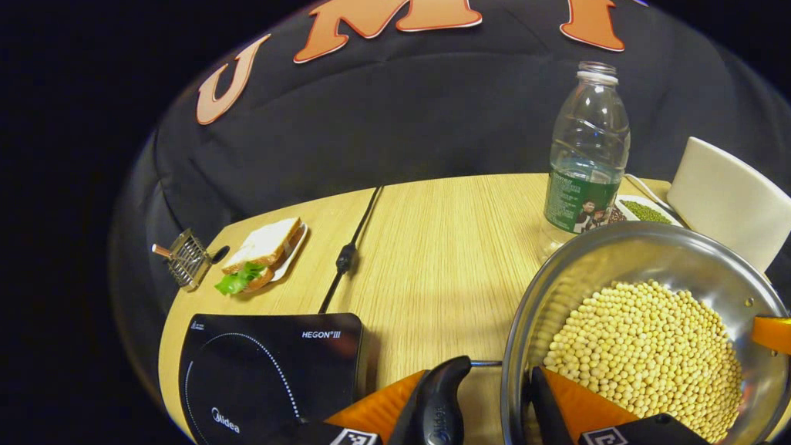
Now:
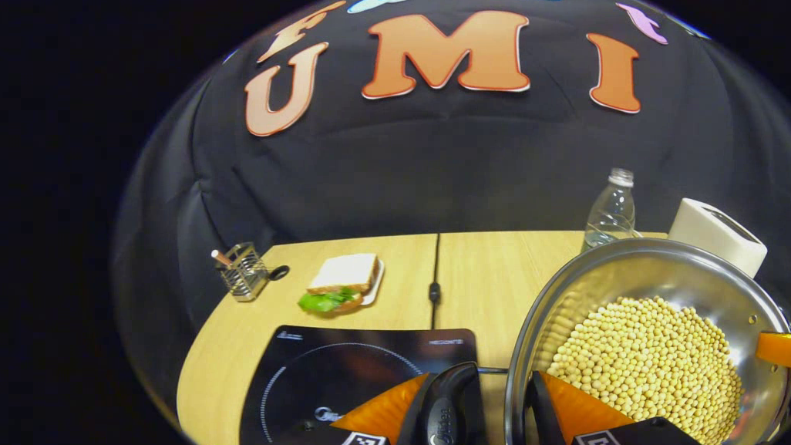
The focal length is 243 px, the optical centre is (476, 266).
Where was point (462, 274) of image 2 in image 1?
[396, 233]
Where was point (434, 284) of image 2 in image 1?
[347, 247]
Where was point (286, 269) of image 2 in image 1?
[227, 250]
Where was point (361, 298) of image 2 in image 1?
[271, 274]
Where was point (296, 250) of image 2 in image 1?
[240, 228]
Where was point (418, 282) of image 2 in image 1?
[340, 248]
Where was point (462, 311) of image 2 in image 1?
[381, 283]
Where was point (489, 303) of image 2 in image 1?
[421, 270]
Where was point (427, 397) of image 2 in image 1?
on the gripper
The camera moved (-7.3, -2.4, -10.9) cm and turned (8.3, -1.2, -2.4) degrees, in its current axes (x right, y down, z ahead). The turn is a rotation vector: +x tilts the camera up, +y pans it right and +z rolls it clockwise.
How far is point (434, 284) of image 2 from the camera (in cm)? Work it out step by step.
Match in image 1: (347, 247)
Lens distortion: too large to triangulate
Depth by eye ≈ 36.2 cm
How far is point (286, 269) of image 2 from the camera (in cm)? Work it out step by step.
Match in image 1: (227, 250)
Lens distortion: too large to triangulate
Depth by eye ≈ 42.2 cm
